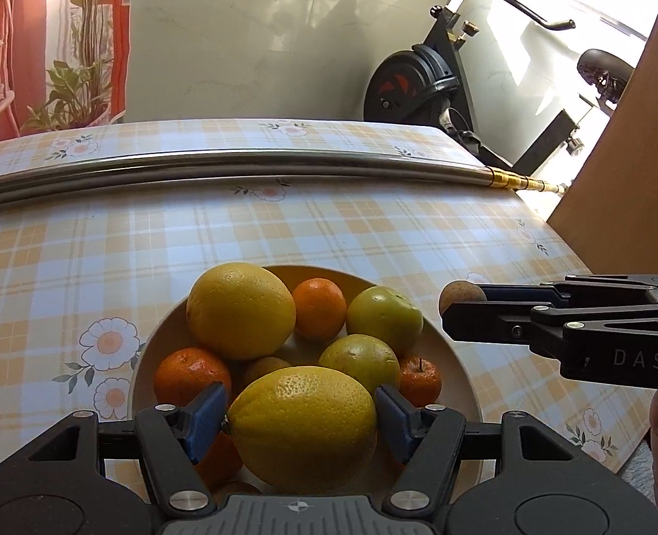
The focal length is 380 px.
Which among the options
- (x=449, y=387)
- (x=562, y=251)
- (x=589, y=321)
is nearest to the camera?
(x=589, y=321)

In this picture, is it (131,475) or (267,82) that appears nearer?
(131,475)

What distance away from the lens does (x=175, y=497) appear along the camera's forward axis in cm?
5.5

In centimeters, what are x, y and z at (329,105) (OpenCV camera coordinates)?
(1.3, -71.0, 153.5)

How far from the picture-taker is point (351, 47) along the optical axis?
136.9 centimetres

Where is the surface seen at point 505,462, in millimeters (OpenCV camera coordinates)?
(39, 41, 66)

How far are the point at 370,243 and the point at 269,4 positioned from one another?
125.3 cm

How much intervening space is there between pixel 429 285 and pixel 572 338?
0.206m

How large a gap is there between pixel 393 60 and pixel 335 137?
1011 mm

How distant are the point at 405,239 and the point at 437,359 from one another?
150mm

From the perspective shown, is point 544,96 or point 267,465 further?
point 544,96

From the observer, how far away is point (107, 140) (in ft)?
1.192

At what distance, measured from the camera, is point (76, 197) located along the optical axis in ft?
0.915

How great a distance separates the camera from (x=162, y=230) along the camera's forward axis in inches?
10.97

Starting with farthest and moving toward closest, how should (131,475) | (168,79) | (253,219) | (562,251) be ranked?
(168,79), (562,251), (253,219), (131,475)

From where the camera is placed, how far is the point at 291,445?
0.112m

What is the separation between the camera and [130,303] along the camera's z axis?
0.727 feet

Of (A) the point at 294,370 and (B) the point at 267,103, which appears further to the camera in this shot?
(B) the point at 267,103

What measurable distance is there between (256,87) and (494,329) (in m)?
1.443

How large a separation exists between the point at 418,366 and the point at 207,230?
0.192 m

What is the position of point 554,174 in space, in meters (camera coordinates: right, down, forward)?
(0.573, -0.245, 0.806)

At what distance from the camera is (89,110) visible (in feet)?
2.714

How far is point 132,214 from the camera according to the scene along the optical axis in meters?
0.282
